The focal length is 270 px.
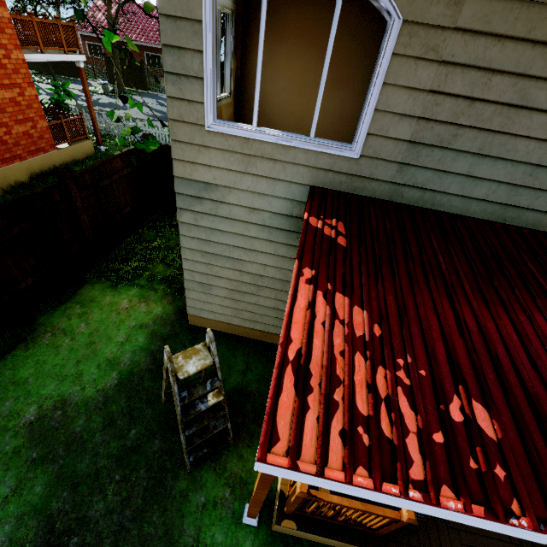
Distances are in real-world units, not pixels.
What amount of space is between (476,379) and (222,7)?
583 centimetres

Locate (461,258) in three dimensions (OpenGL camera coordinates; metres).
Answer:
(2.10, 0.17, -3.06)

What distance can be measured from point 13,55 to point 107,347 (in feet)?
33.8

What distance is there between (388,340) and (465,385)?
0.59 m

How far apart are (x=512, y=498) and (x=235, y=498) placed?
3570 mm

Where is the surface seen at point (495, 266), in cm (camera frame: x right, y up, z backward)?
(246, 8, -304)

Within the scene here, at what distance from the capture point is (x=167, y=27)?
9.81 ft

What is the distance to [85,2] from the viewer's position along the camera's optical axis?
8.67 ft

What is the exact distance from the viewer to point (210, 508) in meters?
3.79

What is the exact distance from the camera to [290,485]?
3.70m

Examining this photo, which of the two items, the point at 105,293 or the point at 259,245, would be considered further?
the point at 105,293

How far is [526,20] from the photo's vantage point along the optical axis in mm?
2508

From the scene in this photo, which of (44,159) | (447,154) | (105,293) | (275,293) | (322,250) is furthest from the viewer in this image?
(44,159)

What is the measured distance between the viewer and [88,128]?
15.6 meters

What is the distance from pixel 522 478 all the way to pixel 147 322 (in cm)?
613

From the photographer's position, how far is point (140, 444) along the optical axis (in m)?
4.25

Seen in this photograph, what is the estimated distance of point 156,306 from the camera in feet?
21.1

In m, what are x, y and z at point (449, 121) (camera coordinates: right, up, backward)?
(1.97, 1.70, -3.06)

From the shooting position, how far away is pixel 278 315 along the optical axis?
17.9 feet

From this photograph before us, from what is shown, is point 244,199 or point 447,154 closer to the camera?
point 447,154

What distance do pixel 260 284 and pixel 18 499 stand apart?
4.41 metres

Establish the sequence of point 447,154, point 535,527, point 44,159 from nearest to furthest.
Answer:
point 535,527 < point 447,154 < point 44,159

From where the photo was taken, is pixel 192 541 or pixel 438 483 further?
pixel 192 541
